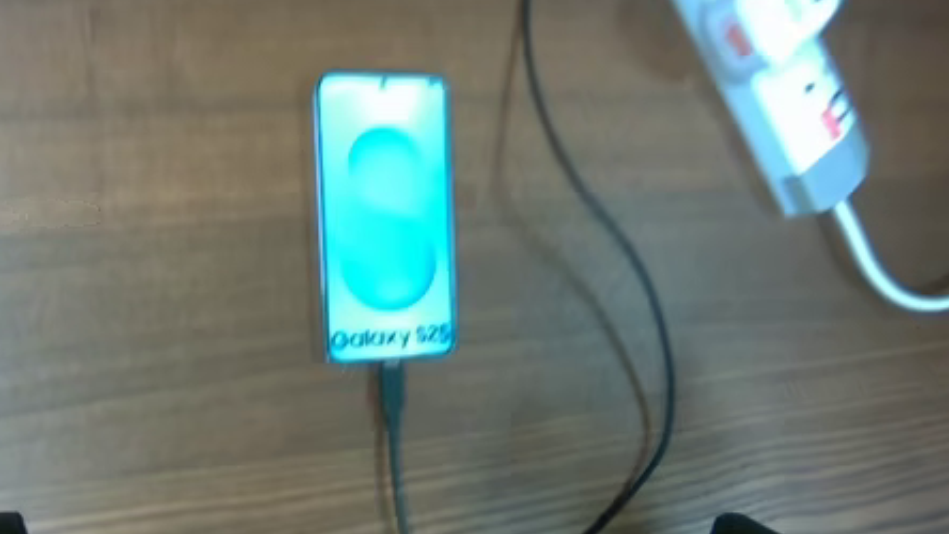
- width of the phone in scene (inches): 3
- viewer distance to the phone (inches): 14
